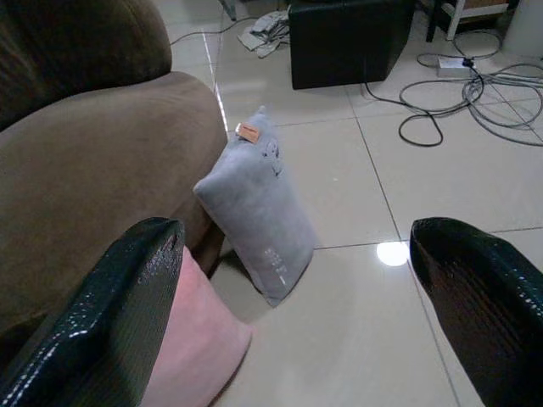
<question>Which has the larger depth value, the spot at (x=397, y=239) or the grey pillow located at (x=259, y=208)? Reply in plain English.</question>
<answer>Probably the spot at (x=397, y=239).</answer>
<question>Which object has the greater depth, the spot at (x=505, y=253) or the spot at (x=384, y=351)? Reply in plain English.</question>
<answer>The spot at (x=384, y=351) sits farther back.</answer>
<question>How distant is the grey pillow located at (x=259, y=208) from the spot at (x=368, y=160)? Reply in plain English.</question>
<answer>roughly 556 mm</answer>
